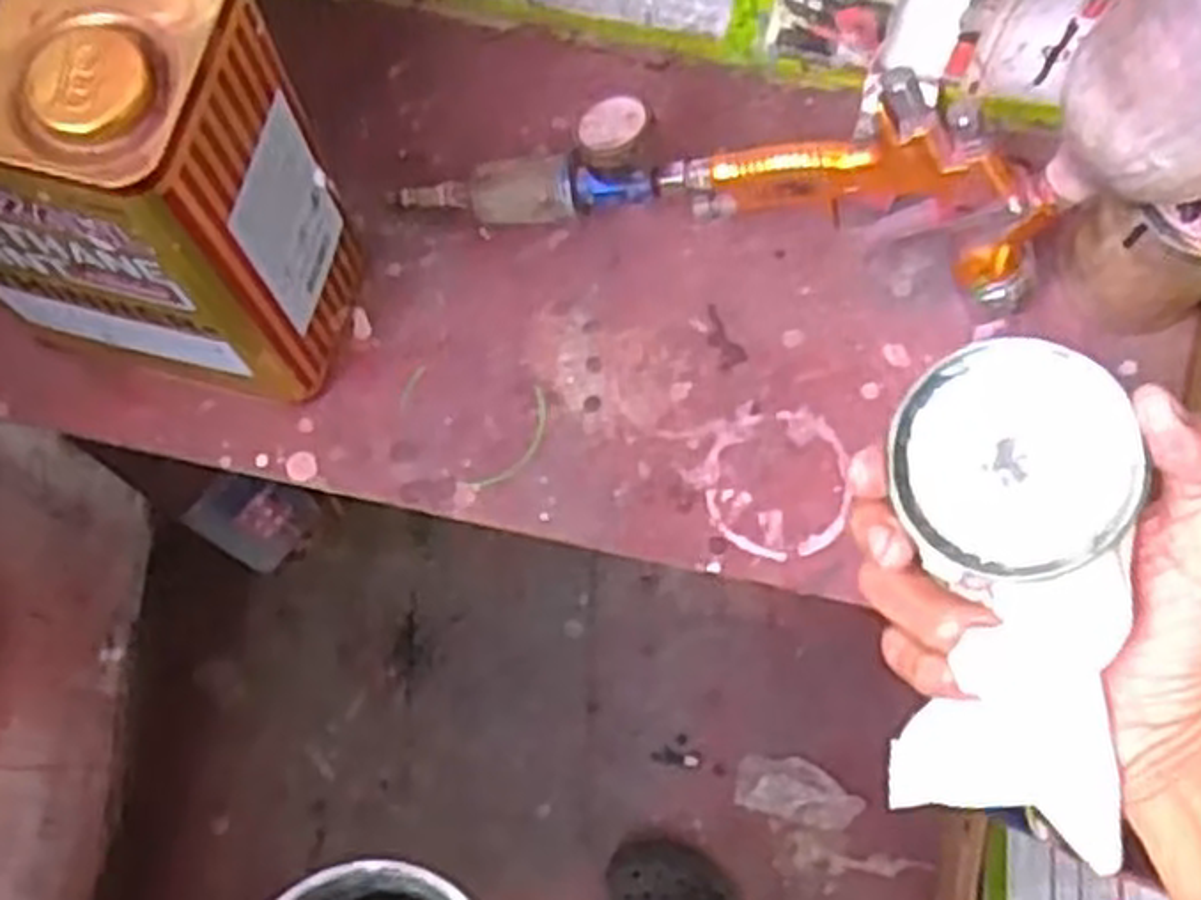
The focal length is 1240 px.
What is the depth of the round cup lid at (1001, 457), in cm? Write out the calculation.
Endpoints: (887, 461), (1149, 461)
Physical size ≈ 8.3 cm
Size in pixels = 1149 - 887 = 262 px
Distance from the camera = focal length · physical size / size in pixels = 1240 · 8.3 / 262 = 39.3 cm
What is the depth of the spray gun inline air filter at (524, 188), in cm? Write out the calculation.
Endpoints: (394, 198), (654, 180)
Physical size ≈ 13.6 cm
Size in pixels = √((654 - 394)² + (198 - 180)²) = 261 px
Distance from the camera = focal length · physical size / size in pixels = 1240 · 13.6 / 261 = 64.6 cm
